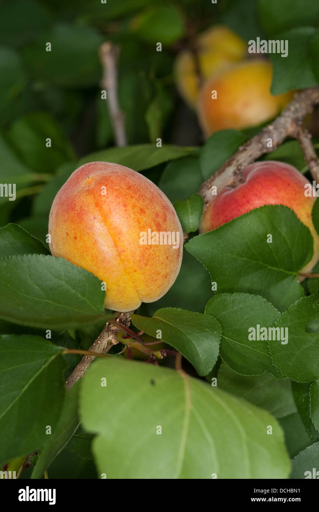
* **the ripe apricot @ (118, 232) → the green leaf @ (182, 424) length (inches):** 3
* **the green leaf @ (182, 424) camera distance (inches):** 9
* **depth at the ripe apricot @ (118, 232) (inches):** 10
* **the spot at (23, 356) z-depth (inches):** 10
* **sensor-to-spot at (257, 267) distance (inches):** 11
